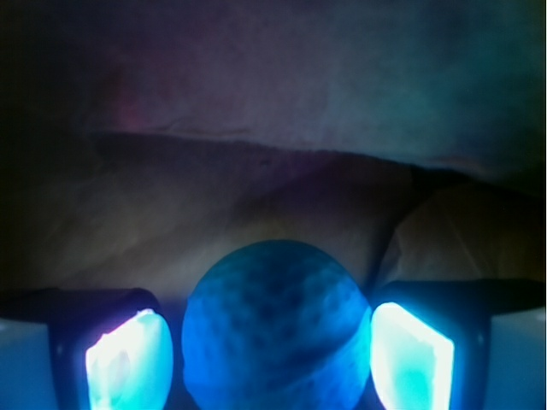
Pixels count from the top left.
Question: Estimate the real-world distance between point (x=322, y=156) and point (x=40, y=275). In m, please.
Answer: 0.093 metres

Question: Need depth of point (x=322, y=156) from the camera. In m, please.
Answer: Depth: 0.094 metres.

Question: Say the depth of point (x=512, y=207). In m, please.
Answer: Roughly 0.086 metres.

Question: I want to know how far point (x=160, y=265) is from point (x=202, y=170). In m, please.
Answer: Looks like 0.031 metres.

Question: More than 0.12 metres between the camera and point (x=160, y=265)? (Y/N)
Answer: N

